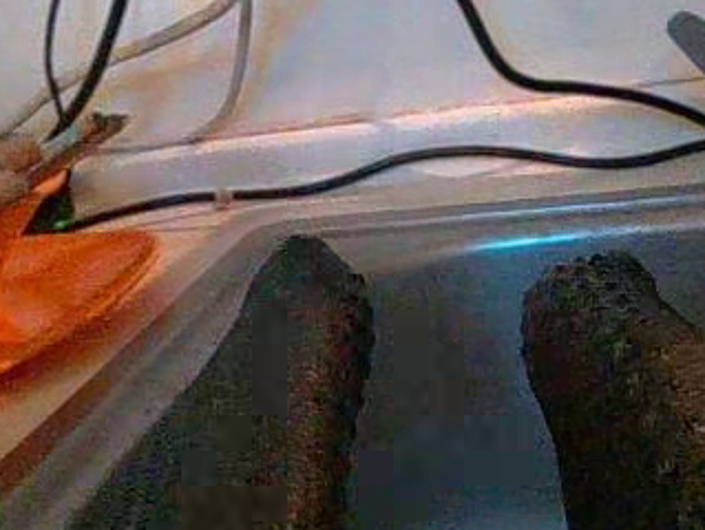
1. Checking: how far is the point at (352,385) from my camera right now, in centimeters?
8.4 cm
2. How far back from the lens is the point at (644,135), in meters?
0.443 m
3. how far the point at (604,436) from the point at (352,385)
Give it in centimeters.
2.4 cm
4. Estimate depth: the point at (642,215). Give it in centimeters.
39.0 cm
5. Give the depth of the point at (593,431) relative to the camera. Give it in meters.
0.081 m
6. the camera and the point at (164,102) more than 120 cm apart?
no
